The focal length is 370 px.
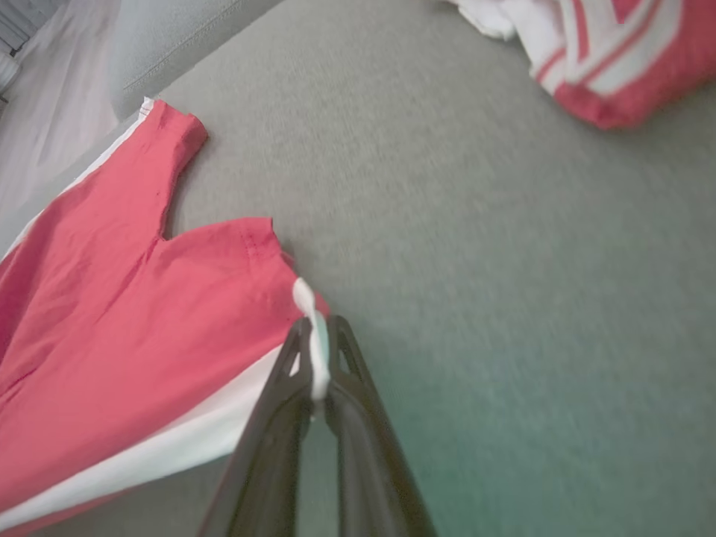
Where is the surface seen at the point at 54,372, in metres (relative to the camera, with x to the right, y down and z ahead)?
(-0.198, 0.067, 0.212)

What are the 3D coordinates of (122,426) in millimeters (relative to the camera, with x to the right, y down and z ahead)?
(-121, 81, 170)

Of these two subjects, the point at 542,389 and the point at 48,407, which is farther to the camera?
the point at 48,407

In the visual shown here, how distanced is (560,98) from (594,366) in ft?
0.381

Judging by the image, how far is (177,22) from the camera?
524 millimetres

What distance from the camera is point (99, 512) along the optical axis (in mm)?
194

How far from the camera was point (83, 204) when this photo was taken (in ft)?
0.991

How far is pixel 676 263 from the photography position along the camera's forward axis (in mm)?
147

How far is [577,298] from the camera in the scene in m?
0.153

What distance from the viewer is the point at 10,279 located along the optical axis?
271 mm

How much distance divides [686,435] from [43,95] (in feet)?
9.374

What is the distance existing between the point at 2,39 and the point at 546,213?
4.510m

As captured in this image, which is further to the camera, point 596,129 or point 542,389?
point 596,129

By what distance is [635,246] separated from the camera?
0.505 feet

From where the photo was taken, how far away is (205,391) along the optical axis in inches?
6.53

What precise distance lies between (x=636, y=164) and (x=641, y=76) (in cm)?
3.4

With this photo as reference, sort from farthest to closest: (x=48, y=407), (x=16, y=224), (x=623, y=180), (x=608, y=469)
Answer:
(x=16, y=224), (x=48, y=407), (x=623, y=180), (x=608, y=469)

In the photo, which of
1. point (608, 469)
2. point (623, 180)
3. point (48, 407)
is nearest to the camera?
point (608, 469)

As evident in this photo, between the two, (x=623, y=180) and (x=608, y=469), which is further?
(x=623, y=180)

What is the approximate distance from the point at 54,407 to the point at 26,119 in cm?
259.5

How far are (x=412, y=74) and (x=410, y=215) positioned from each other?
95 millimetres

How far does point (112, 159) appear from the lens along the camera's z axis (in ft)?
1.044

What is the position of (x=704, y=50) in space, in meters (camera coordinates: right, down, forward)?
(0.131, -0.083, 0.152)
